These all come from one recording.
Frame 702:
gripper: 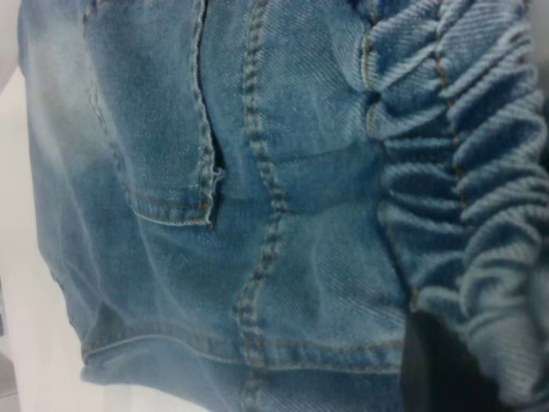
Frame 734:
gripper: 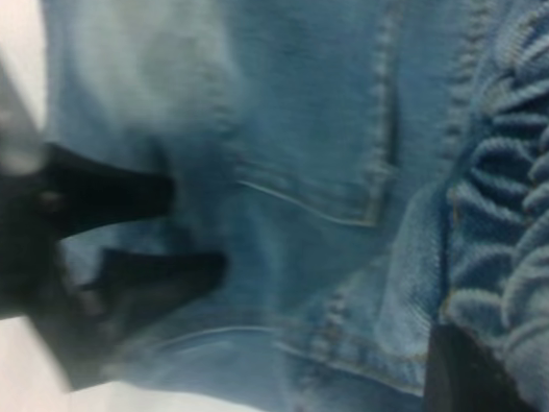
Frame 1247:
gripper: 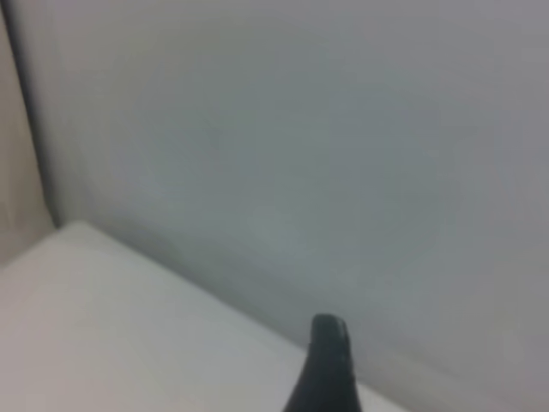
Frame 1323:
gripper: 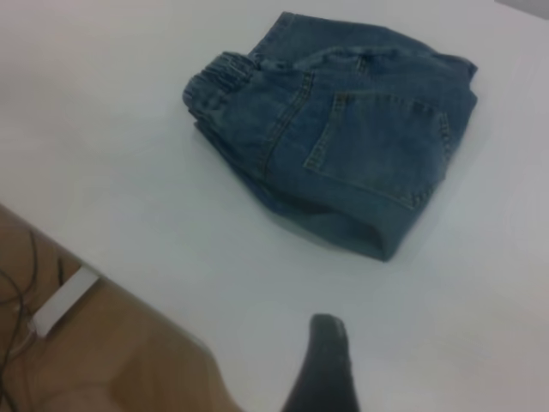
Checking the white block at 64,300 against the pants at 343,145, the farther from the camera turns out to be the white block.
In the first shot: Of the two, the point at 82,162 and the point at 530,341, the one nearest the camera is the point at 530,341.
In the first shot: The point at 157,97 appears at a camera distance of 25 centimeters.
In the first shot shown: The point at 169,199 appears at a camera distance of 23 centimeters.
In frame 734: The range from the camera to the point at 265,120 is 28 centimeters.
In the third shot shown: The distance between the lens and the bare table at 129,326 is 92 centimeters.
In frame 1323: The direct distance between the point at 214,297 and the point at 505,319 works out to 24 centimeters.
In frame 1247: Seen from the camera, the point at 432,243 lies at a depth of 67 centimeters.
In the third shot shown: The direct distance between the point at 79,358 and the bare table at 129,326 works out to 10 centimeters.
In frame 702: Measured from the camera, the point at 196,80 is 22 centimeters away.
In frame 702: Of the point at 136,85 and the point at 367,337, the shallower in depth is the point at 367,337.
